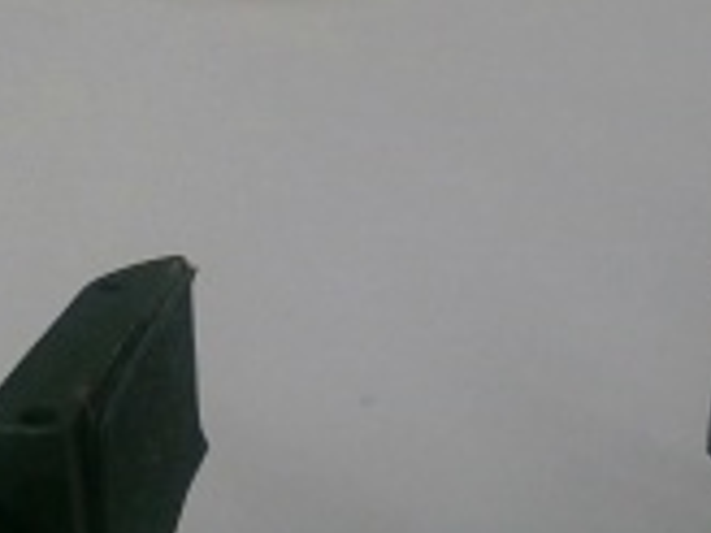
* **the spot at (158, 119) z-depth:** 25.6 centimeters
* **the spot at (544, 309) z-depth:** 18.7 centimeters
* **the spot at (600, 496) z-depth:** 15.4 centimeters
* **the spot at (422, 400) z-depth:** 17.3 centimeters
